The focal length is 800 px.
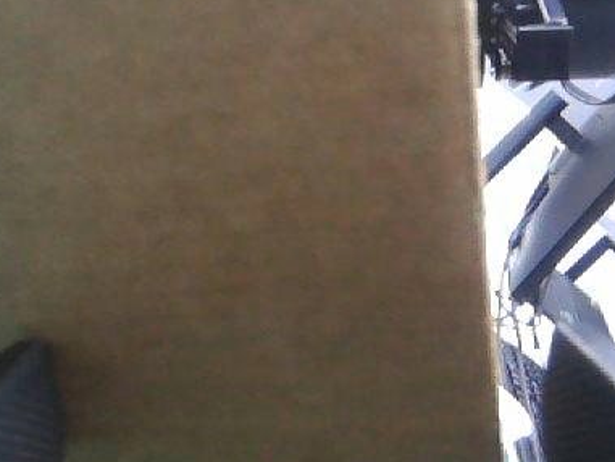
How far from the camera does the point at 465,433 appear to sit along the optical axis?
0.368 ft

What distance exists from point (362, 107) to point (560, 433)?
2.15 inches

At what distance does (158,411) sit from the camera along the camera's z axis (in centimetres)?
11.8

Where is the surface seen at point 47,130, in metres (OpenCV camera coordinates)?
(-0.034, -0.013, 0.103)

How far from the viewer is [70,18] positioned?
0.318 ft

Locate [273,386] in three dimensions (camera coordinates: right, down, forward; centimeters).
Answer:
(-0.5, 2.2, 11.4)

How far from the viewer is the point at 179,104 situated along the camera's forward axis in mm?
99

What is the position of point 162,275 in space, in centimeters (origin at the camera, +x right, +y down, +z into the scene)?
(-2.0, 0.6, 10.9)

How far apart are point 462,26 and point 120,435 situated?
7.6cm

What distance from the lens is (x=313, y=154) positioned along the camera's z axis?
0.100 m

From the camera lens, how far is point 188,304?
110 millimetres

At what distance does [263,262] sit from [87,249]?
0.080ft

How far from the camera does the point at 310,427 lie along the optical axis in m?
0.115

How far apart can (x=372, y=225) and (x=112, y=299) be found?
38 mm

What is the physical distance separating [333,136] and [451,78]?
0.052 ft

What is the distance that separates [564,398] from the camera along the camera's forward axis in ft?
0.369

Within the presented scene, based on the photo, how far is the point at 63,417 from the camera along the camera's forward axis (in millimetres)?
119
